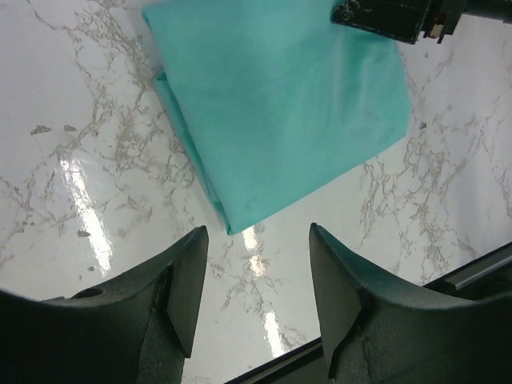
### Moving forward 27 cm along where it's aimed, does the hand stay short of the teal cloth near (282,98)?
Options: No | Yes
No

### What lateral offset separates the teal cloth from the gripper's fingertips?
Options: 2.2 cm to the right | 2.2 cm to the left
2.2 cm to the right

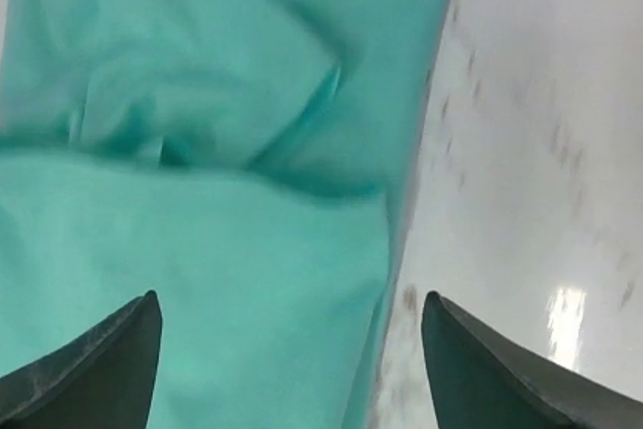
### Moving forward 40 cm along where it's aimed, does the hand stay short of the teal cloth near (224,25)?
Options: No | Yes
No

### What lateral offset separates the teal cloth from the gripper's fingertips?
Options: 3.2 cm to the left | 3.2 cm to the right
3.2 cm to the left

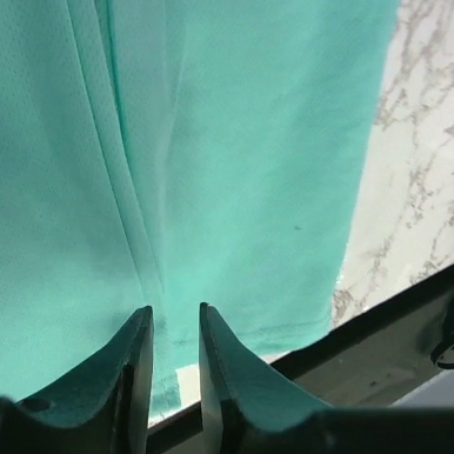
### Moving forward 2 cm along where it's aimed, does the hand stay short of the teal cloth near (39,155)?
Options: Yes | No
Yes

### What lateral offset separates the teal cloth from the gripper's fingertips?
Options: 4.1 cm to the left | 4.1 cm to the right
4.1 cm to the left

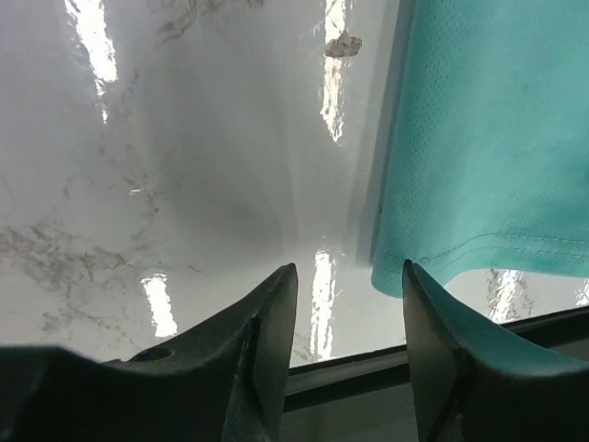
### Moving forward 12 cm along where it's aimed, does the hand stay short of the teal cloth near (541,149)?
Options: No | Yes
No

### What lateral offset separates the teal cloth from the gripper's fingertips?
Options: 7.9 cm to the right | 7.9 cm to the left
7.9 cm to the right

